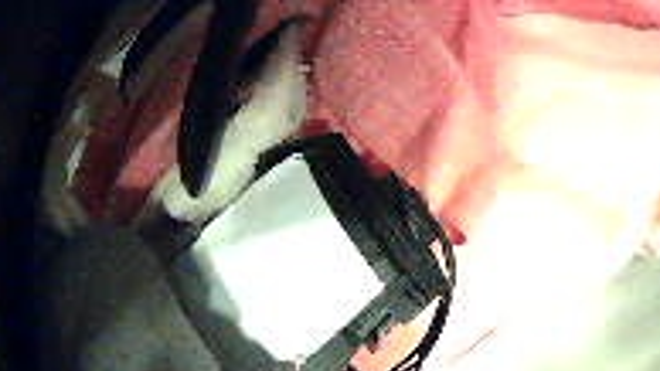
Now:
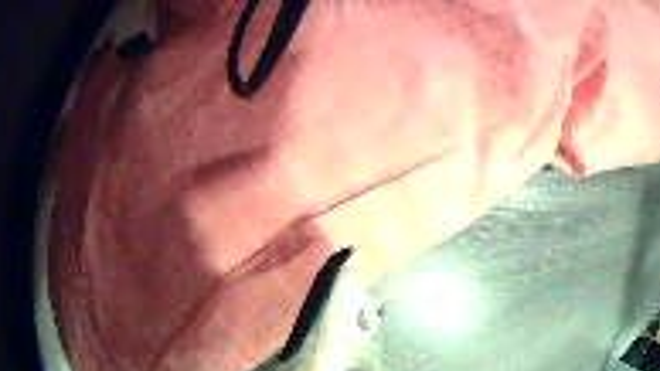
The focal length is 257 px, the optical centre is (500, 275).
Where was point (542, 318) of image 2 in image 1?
[631, 345]
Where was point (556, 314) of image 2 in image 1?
[642, 341]
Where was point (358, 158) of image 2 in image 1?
[510, 287]
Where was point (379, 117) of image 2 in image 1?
[519, 262]
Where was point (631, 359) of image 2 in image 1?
out of view
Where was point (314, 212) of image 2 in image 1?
[488, 318]
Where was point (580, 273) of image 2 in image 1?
out of view
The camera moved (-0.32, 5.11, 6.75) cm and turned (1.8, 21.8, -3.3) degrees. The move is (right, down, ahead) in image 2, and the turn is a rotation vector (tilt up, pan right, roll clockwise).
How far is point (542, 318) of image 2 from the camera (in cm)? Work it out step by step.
Same point in image 1: (631, 345)
Lens distortion: too large to triangulate
Estimated depth ≈ 20.5 cm
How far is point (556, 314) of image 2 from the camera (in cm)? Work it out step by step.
Same point in image 1: (642, 341)
Lens distortion: too large to triangulate
Estimated depth ≈ 21.6 cm
